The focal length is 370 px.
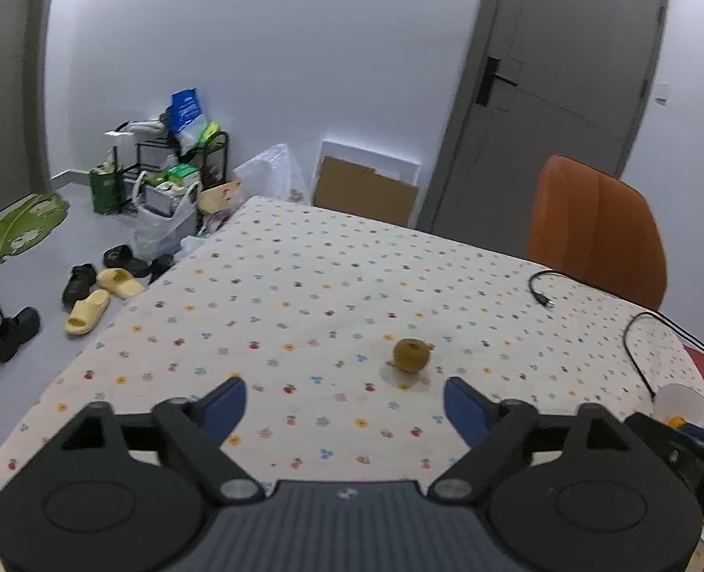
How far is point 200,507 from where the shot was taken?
5.0 centimetres

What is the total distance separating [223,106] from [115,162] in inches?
26.72

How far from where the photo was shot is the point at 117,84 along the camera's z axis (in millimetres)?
1545

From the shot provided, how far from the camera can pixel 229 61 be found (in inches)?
56.71

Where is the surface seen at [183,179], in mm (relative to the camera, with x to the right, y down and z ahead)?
(-724, -464, 1411)

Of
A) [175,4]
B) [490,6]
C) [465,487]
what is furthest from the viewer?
[175,4]

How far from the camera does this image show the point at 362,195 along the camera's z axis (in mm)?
1628

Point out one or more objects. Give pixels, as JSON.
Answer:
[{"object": "white bowl", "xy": [678, 402]}]

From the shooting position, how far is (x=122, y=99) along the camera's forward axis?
1.592 meters

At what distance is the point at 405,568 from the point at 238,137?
1873 mm

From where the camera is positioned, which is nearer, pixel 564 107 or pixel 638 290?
pixel 638 290

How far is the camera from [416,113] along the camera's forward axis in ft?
4.796

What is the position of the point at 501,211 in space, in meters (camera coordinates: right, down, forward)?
(0.710, -0.354, 1.608)

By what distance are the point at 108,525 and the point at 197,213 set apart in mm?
1682

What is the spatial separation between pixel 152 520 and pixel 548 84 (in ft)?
5.777

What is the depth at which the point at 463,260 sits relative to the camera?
0.440 m

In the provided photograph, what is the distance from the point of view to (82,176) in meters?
1.920

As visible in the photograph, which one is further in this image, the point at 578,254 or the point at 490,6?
the point at 490,6
